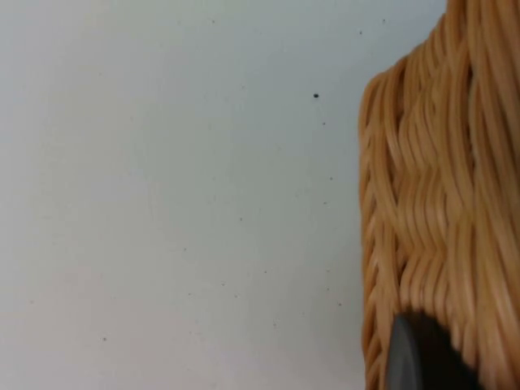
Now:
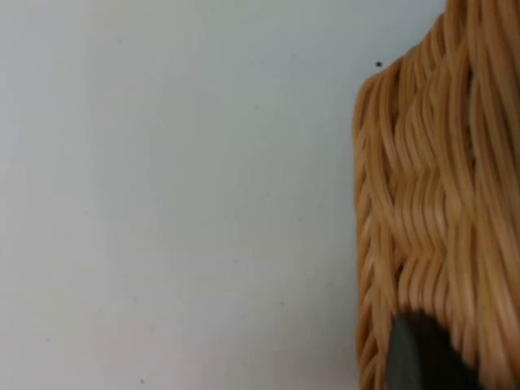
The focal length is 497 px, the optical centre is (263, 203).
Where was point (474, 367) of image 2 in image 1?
on the gripper
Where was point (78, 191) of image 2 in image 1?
[68, 191]
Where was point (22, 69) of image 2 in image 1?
[29, 100]
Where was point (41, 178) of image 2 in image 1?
[40, 181]
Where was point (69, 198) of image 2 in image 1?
[61, 196]
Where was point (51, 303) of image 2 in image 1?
[44, 274]
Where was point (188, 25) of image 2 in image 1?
[158, 67]
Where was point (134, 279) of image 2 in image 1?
[108, 259]
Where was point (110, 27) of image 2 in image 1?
[97, 69]
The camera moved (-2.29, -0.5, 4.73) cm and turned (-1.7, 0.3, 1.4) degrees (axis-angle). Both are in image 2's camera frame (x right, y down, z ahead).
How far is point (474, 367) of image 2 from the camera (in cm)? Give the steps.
Match in image 1: it moves with the camera, so can't triangulate
Depth ≈ 9.1 cm
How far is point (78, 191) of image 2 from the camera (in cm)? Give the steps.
Match in image 1: (68, 191)
Lens distortion: small
Without the rotation = (68, 191) rotated by (1.7, -0.3, -1.4) degrees = (64, 181)
Disparity in x = 64 - 78 = -14 px
Pixels from centre = 64 - 263 = -199 px
Depth = (focal length × move right - pixels from centre × move ahead) / disparity = (497 × (-2.29) - (-199) × 4.73) / (-14) = (-1138.13 - (-941.27)) / (-14) = -196.86 / (-14) = 14.1 cm
